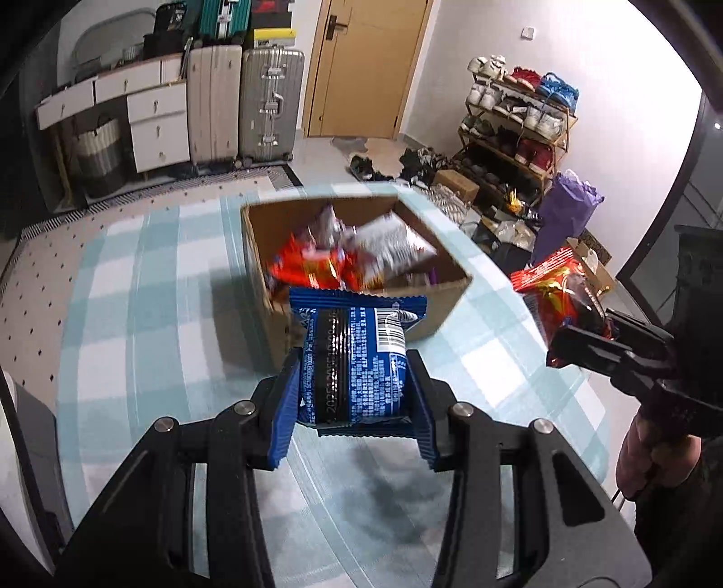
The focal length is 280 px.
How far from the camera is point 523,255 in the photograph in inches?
36.98

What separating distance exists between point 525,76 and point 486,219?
98.3 centimetres

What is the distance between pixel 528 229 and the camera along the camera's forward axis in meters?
1.000

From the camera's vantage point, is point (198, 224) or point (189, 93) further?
point (189, 93)

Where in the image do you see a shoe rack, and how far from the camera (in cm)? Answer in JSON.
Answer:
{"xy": [520, 118], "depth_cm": 111.1}

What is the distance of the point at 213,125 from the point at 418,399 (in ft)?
5.441

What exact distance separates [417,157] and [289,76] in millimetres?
1023

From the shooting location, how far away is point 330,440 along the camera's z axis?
0.749ft

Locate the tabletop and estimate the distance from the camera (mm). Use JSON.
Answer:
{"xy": [136, 281], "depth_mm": 298}

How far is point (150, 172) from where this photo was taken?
4.139ft

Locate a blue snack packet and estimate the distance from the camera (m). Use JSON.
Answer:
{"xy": [357, 362], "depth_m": 0.106}

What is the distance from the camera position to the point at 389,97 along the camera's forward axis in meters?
2.055

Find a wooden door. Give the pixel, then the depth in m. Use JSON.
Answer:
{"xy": [366, 68], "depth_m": 1.761}

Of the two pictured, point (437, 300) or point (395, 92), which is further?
point (395, 92)

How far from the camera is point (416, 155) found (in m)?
1.803

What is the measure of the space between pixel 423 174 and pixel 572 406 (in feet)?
5.252

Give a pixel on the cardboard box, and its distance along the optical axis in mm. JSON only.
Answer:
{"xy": [448, 299], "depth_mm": 266}

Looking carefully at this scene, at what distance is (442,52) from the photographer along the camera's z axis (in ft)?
5.429

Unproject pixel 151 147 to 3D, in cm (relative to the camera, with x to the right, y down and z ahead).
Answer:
(-113.2, -75.6, 110.3)

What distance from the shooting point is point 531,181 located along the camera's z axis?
1.380m

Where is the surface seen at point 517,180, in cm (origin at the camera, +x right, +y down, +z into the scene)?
(100.3, -63.5, 141.7)

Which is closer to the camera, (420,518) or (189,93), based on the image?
(420,518)
